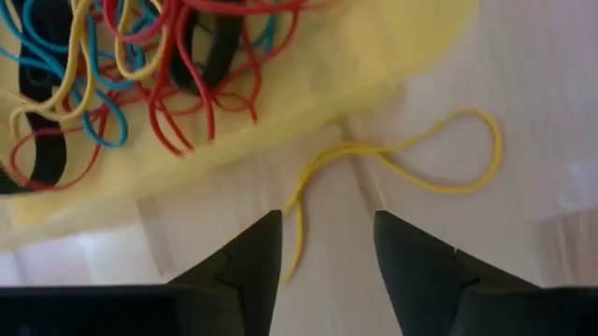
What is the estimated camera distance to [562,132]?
4.69 inches

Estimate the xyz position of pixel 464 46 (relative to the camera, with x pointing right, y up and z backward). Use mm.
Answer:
(69, 53, -126)

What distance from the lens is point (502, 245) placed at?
0.410 ft

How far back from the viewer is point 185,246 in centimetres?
15.9

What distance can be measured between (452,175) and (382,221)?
0.171ft

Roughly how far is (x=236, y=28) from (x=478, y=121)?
0.369 feet

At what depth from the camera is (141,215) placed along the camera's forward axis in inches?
6.46

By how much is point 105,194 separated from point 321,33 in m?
0.145

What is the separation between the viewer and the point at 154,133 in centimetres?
14.6

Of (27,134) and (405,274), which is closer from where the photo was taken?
(405,274)

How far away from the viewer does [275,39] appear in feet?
0.467

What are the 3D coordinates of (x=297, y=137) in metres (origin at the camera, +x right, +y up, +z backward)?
(-0.002, 0.016, -0.143)

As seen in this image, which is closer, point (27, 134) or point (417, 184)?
point (417, 184)

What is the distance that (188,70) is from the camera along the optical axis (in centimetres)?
13.1

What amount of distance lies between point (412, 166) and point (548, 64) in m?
0.066

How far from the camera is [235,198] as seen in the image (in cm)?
15.1
